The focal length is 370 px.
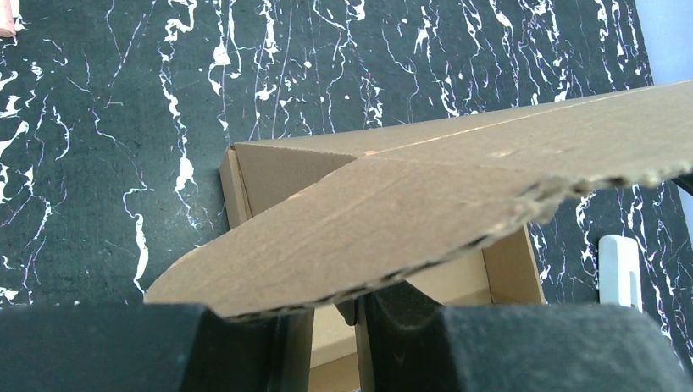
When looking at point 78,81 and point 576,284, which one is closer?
point 78,81

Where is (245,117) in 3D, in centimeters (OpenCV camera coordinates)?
(-8.9, -6.9, 31.8)

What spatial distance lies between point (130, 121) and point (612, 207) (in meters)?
0.591

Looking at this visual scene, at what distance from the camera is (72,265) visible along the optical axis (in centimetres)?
25.1

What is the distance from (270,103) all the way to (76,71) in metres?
0.149

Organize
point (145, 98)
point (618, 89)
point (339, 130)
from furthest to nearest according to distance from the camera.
point (618, 89)
point (339, 130)
point (145, 98)

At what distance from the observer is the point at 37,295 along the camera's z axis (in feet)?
0.788

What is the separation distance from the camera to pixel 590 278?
470 millimetres

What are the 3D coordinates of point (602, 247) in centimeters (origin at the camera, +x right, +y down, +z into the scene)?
(33.3, 6.7, 47.9)

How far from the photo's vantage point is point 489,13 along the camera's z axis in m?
0.468

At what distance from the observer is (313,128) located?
0.344 metres

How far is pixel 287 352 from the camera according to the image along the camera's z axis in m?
0.075

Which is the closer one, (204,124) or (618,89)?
(204,124)

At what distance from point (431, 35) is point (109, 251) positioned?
387mm

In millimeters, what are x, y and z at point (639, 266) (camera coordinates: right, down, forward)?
(370, 89, 466)

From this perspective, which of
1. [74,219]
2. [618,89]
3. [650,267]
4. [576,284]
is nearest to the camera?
[74,219]

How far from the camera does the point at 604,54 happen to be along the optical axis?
1.836 ft

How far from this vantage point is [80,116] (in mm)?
267

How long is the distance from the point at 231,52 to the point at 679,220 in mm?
689

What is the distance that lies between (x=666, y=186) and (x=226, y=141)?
65.5cm

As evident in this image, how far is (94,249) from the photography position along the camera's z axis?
258 mm

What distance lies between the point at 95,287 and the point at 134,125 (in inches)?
4.88

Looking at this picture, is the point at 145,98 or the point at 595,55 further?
the point at 595,55
